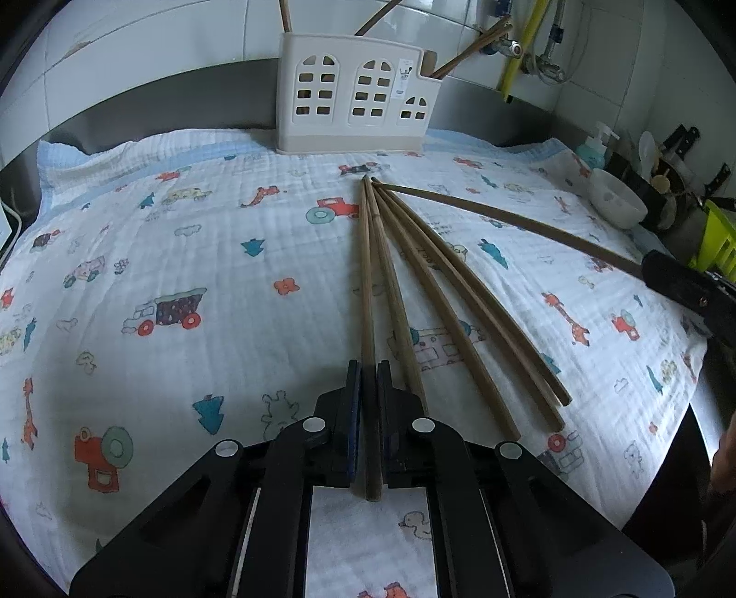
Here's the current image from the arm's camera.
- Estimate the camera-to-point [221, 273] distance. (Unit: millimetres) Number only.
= 154
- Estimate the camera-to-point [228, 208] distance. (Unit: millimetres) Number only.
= 198
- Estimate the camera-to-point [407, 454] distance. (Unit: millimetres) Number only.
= 69
